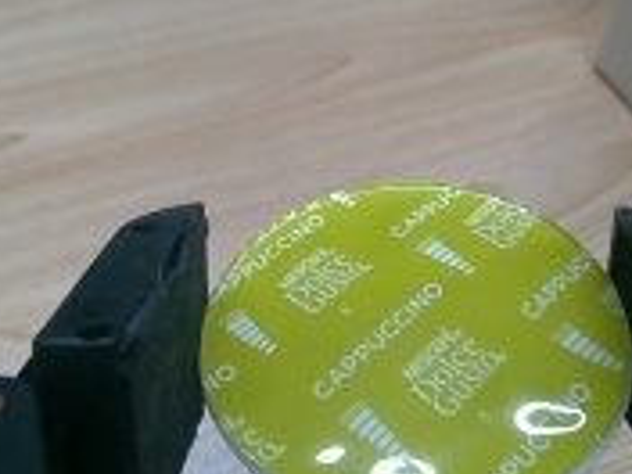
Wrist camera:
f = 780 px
i need the depth for pixel (138, 371)
Answer in a sentence.
Answer: Relative to the camera, pixel (138, 371) sits at a depth of 7.3 cm.
What's the distance from my viewpoint to pixel (475, 364)? Tell me briefly.
Answer: The photo places pixel (475, 364) at a depth of 8.5 cm.
need distance pixel (231, 52) to pixel (138, 371)
Answer in a sentence.
Answer: Measured in 3D, the distance from pixel (231, 52) to pixel (138, 371) is 18.0 cm.
Please report the distance between the lens and pixel (597, 346). Tell me briefly.
Answer: Judging by eye, pixel (597, 346) is 8.6 cm from the camera.
What is the Euclidean distance between pixel (597, 346) and pixel (48, 59)? Tell me briefly.
Answer: The estimated distance from pixel (48, 59) to pixel (597, 346) is 19.7 cm.
How far into the scene is pixel (48, 59), counting from the camera? Tell me briefly.
Answer: The distance between the lens and pixel (48, 59) is 23.4 cm.
I want to know how far pixel (475, 364) is from pixel (626, 292). Tell me briefly.
Answer: The distance of pixel (475, 364) from pixel (626, 292) is about 2.3 cm.
Which is farther out, pixel (626, 292) or pixel (231, 52)? Answer in a sentence.
Answer: As for pixel (626, 292) and pixel (231, 52), the farther away is pixel (231, 52).
